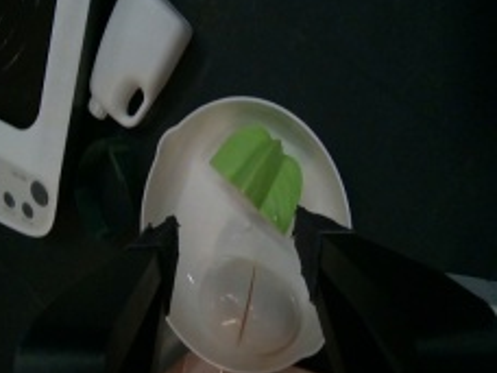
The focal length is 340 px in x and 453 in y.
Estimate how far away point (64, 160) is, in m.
0.209
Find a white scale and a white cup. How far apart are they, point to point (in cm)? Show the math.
White scale: at (16, 64), depth ~ 20.8 cm
White cup: at (134, 46), depth ~ 19.7 cm
Gap across the image ~ 7.5 cm
Depth gap = 20.8 - 19.7 = 1.1 cm
Straight-line distance = sqrt(gap across the image**2 + depth gap**2) = sqrt(7.5**2 + 1.1**2) = 7.6 cm
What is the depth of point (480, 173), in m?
0.181
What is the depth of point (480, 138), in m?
0.179
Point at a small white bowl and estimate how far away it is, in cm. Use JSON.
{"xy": [190, 173], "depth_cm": 21.4}
